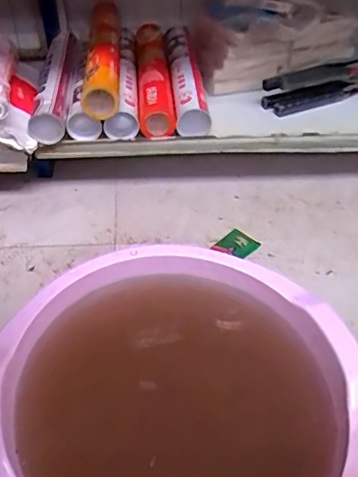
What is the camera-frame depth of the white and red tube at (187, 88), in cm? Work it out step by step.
Opposite edges: (180, 25), (195, 137)
Actual size across the view ≈ 22.7 cm
Apparent size = √((195 - 180)² + (137 - 25)²) = 113 px
Focal length ≈ 470 px
Depth = focal length × actual size / apparent size = 470 × 22.7 / 113 = 94.4 cm
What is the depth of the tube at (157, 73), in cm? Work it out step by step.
Opposite edges: (152, 23), (158, 137)
Actual size across the view ≈ 23.5 cm
Apparent size = √((158 - 152)² + (137 - 23)²) = 114 px
Depth = focal length × actual size / apparent size = 470 × 23.5 / 114 = 96.9 cm
